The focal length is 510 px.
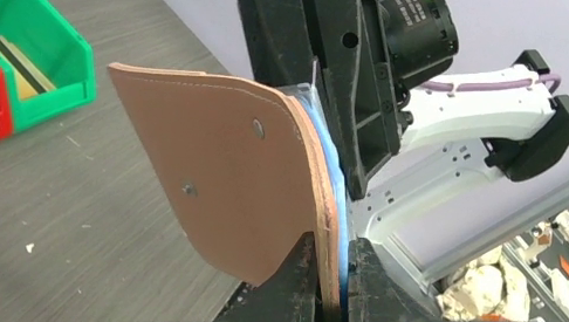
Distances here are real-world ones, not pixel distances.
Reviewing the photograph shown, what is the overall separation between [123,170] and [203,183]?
19.16 inches

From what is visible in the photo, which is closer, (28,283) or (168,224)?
(28,283)

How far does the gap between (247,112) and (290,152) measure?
0.021m

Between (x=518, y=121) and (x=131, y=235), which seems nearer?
(x=518, y=121)

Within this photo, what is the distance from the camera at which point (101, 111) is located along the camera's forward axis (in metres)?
0.681

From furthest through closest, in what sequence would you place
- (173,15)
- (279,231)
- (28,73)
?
(173,15)
(28,73)
(279,231)

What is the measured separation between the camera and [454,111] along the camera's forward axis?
42.9 centimetres

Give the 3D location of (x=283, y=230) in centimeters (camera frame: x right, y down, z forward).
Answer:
(0.0, 2.3, 16.9)

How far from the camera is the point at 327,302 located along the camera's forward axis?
0.293ft

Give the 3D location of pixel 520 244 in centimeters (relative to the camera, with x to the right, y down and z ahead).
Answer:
(69.1, 24.3, 140.8)

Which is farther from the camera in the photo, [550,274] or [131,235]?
[550,274]

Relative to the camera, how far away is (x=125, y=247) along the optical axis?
58.6 centimetres

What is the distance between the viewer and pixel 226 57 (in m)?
0.959

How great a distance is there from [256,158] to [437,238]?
34.16 inches

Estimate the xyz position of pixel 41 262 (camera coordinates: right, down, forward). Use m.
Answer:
(-0.234, 0.100, 0.513)

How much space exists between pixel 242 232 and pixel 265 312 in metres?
0.107

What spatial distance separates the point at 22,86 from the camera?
610mm

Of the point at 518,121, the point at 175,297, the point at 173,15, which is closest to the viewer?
the point at 518,121

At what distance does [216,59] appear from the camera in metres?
0.945

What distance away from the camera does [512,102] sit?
0.452m

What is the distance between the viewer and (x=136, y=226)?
612 mm

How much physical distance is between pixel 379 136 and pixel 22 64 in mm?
523
